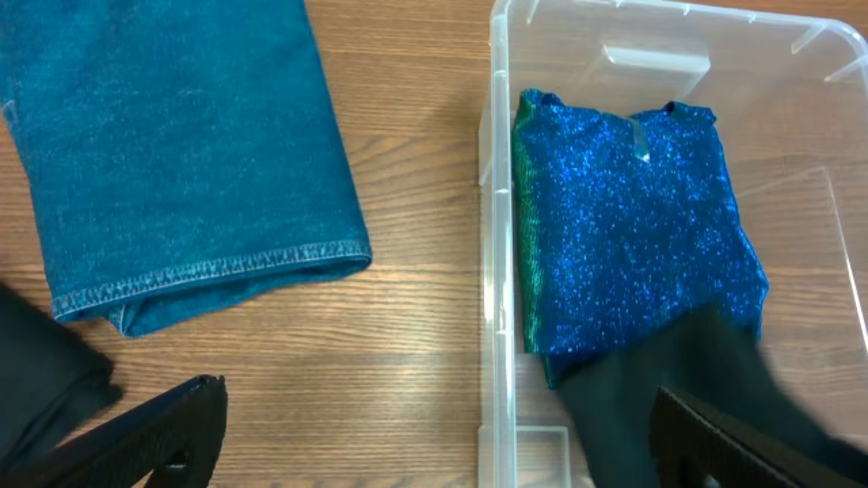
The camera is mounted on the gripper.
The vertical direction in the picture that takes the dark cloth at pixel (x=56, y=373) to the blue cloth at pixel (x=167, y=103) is up.
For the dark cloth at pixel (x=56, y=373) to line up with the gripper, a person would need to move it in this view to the right.
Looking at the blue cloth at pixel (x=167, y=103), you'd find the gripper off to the right in this shot.
